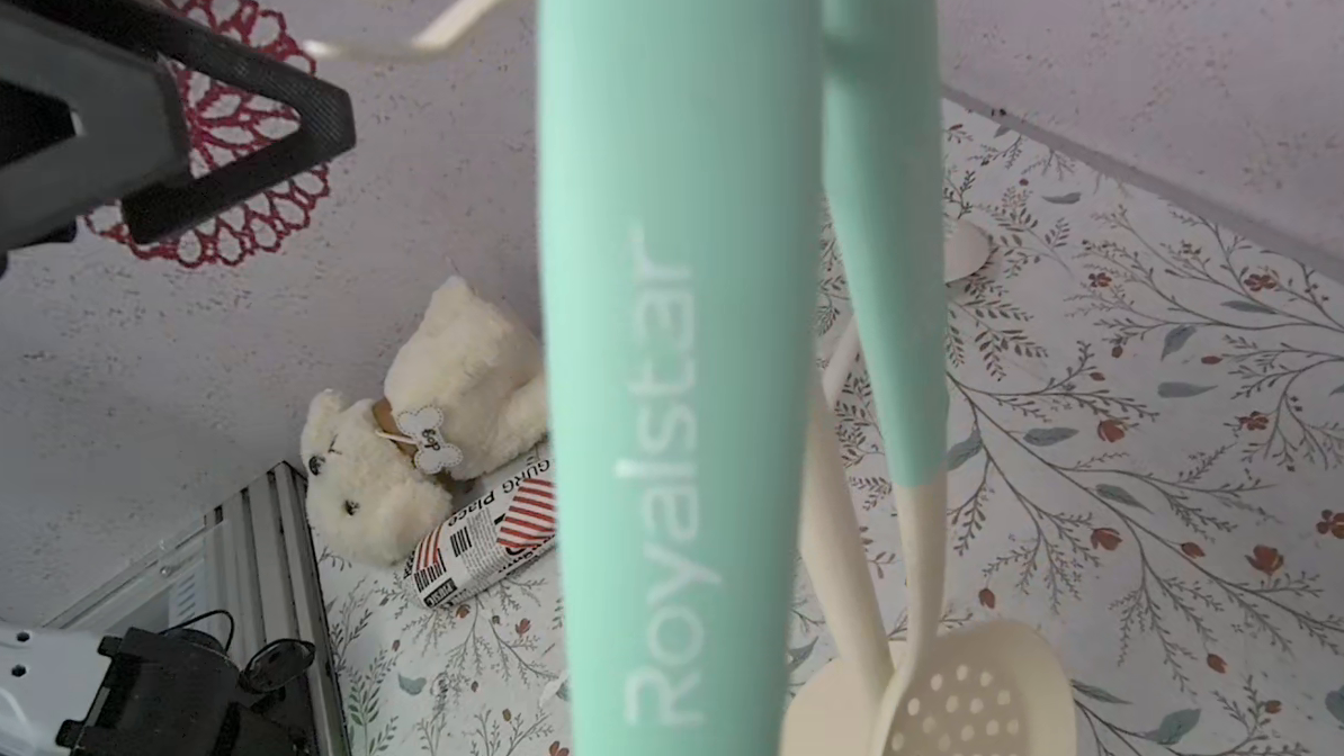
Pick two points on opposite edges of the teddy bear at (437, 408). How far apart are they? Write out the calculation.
True size ~ 22.1 cm
Opposite edges: (310, 521), (526, 330)
Size in pixels = sqrt((526 - 310)**2 + (521 - 330)**2) = 288 px
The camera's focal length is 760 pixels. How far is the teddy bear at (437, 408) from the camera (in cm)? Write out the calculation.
Distance from the camera = focal length * true size / size in pixels = 760 * 22.1 / 288 = 58.3 cm
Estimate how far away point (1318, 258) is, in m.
0.499
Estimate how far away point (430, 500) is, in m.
0.588
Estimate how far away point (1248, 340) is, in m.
0.483
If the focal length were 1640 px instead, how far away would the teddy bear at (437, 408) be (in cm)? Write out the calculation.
Distance from the camera = focal length * true size / size in pixels = 1640 * 22.1 / 288 = 125.8 cm
